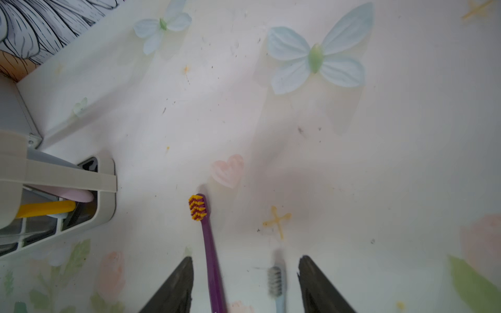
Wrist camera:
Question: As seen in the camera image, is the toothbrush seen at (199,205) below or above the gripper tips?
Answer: above

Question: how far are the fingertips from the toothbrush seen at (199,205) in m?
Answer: 0.087 m

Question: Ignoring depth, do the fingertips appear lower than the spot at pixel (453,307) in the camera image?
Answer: no

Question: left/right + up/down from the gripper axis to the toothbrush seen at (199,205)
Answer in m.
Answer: 0.046 m left, 0.021 m down

